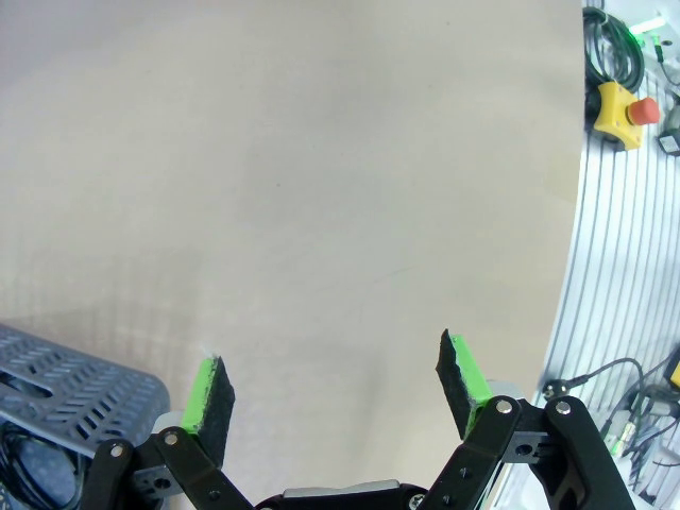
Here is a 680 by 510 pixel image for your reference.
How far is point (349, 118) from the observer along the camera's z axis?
0.27m

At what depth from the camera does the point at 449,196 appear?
0.28 metres

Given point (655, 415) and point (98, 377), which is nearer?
point (98, 377)

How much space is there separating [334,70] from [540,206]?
0.658ft

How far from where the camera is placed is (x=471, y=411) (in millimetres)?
97

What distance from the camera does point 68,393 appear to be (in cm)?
18.6

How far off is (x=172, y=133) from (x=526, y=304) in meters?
0.31

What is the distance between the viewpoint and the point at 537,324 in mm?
306

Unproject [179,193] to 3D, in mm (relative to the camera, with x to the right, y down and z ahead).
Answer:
(-116, -47, 255)

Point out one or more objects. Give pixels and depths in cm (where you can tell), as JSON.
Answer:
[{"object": "yellow stop button", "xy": [616, 106], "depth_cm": 40.1}, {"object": "dark cable", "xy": [27, 468]}]

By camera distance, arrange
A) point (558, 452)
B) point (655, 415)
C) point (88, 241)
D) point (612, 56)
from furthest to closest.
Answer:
point (655, 415) > point (612, 56) > point (88, 241) > point (558, 452)

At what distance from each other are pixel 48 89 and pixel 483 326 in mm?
413

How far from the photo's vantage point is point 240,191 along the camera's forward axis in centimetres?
26.1

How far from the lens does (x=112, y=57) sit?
9.24 inches

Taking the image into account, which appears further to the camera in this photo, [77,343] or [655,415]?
[655,415]

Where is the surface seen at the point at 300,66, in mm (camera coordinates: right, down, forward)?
(-31, -142, 258)

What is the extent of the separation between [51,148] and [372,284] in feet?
0.91

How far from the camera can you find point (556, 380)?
45.9 centimetres
